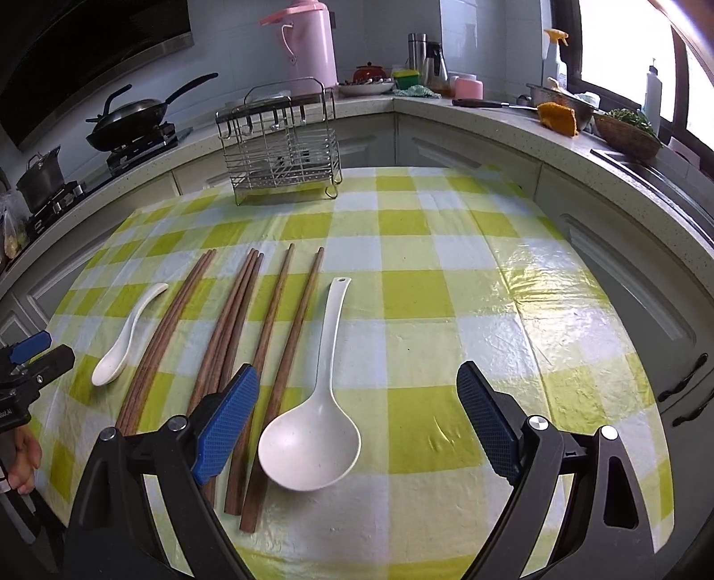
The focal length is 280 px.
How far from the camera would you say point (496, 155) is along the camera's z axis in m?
0.43

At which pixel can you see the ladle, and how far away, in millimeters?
(313,442), 138 millimeters

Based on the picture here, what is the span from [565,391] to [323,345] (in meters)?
0.19

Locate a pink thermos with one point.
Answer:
[313,45]

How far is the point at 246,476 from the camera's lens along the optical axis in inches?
5.19

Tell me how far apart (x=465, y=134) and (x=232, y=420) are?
59.5 cm

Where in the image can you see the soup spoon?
[121, 344]

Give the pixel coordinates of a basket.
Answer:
[625,130]

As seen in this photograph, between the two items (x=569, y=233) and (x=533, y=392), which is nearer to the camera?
(x=533, y=392)

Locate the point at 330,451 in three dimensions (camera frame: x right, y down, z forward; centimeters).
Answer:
(-1.5, 8.5, 13.0)

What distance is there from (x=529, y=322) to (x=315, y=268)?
199mm

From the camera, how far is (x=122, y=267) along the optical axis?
307mm

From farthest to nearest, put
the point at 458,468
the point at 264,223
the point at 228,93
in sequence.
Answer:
1. the point at 228,93
2. the point at 264,223
3. the point at 458,468

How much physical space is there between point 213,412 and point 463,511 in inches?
5.54

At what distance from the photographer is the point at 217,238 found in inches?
12.64

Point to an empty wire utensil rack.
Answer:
(281, 147)

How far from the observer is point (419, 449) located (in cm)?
14.3

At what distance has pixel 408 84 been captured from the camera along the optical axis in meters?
0.63

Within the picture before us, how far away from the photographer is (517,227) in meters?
0.30

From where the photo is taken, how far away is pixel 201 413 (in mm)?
76

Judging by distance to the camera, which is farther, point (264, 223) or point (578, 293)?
point (264, 223)

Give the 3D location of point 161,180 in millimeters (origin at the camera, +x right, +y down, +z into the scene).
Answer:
(-458, -264, 477)
